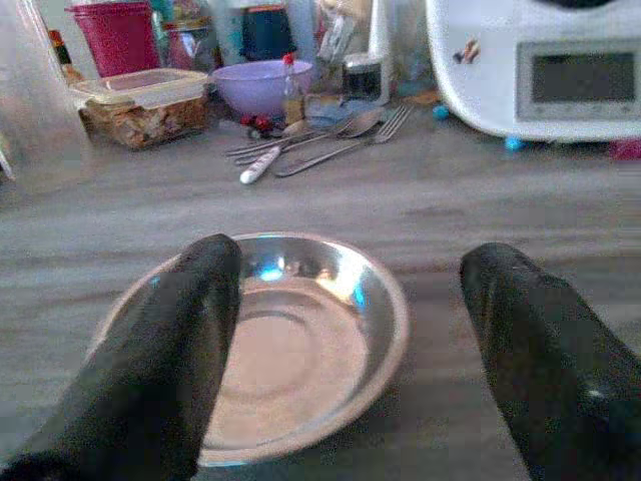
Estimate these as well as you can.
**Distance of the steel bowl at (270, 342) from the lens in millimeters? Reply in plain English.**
The camera is 197 millimeters from the steel bowl at (270, 342).

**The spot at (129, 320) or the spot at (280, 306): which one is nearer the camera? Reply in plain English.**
Should be the spot at (129, 320).

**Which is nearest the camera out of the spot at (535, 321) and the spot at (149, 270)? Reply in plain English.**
The spot at (535, 321).

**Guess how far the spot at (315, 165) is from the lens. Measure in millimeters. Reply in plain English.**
The camera is 390 millimeters from the spot at (315, 165).

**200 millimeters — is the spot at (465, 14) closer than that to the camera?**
nope

